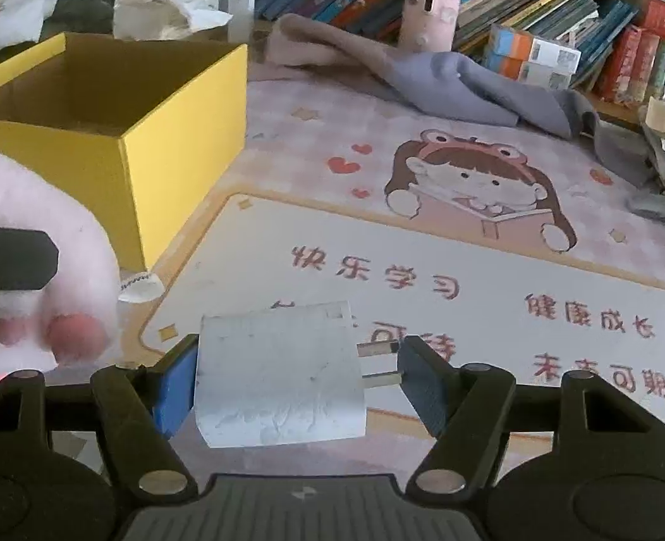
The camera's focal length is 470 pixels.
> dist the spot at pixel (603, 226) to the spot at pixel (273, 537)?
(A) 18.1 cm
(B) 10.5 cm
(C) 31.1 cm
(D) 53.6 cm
D
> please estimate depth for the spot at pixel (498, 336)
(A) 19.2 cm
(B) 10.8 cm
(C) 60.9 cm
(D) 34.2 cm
D
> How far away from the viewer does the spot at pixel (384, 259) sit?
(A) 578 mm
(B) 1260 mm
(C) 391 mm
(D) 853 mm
C
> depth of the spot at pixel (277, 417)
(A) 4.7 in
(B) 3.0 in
A
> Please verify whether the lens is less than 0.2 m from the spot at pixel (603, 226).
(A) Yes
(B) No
B
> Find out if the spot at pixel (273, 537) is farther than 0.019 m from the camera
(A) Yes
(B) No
A
